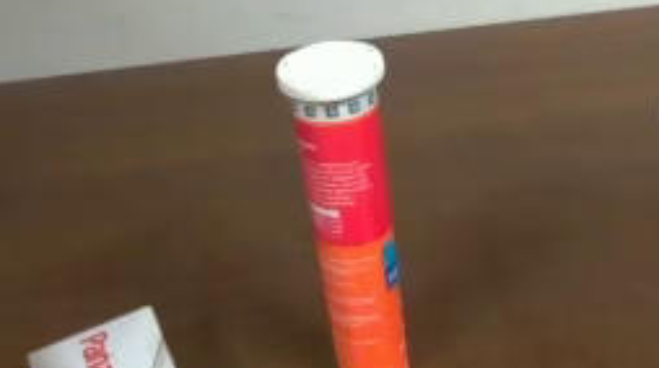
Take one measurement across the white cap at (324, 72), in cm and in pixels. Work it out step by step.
Physical size ≈ 3.3 cm
Endpoints: (278, 72), (382, 72)
Size in the image = 382 − 278 = 104 px
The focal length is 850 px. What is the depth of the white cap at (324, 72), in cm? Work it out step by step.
Distance = focal length × physical size / size in the image = 850 × 3.3 / 104 = 27.0 cm
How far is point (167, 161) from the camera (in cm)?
50.7
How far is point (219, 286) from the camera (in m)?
0.40
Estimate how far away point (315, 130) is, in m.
0.27
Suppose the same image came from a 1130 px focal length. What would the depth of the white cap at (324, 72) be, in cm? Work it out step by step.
Distance = focal length × physical size / size in the image = 1130 × 3.3 / 104 = 35.9 cm
